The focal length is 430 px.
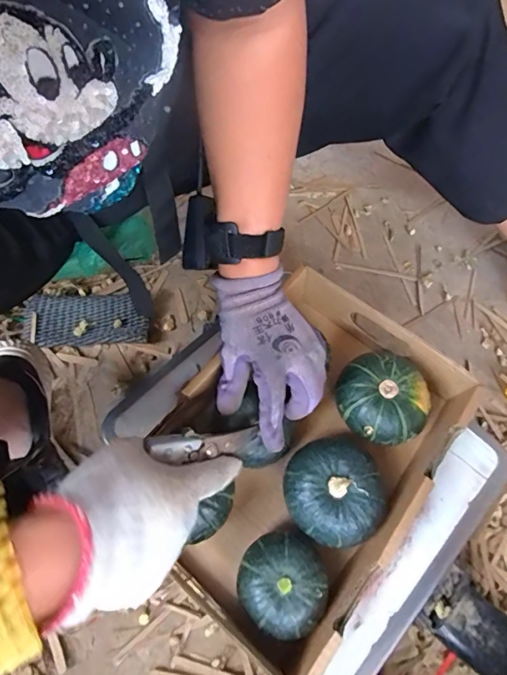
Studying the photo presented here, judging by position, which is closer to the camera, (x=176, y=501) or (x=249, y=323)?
(x=176, y=501)

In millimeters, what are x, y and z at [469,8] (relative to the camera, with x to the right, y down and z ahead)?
(187, -286, 356)

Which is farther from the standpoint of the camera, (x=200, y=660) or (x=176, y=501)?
(x=200, y=660)

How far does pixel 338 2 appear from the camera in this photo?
14.22 inches

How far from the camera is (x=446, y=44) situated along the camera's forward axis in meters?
0.370

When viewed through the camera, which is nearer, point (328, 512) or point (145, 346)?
point (328, 512)

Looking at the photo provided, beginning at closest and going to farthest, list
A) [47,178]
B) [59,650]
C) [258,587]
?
[47,178]
[258,587]
[59,650]

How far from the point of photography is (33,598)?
230 mm

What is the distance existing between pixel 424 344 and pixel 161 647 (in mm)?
405

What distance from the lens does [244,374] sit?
396 millimetres

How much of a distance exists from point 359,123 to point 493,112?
13.1 centimetres

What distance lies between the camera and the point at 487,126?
1.398ft

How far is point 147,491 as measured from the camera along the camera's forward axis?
0.287 m

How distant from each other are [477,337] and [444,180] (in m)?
0.242

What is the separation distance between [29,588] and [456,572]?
1.313 feet

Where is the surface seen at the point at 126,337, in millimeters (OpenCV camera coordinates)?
(-171, -1, 585)

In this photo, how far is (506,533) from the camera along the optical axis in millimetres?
504

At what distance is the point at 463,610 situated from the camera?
0.436 m

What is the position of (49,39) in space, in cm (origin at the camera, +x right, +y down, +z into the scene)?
(-7.8, -11.5, 15.8)

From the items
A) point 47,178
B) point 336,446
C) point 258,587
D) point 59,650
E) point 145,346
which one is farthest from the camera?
point 145,346

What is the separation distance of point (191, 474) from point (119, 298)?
0.342 m

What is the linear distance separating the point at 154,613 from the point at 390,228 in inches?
24.00

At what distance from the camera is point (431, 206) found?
0.711 meters
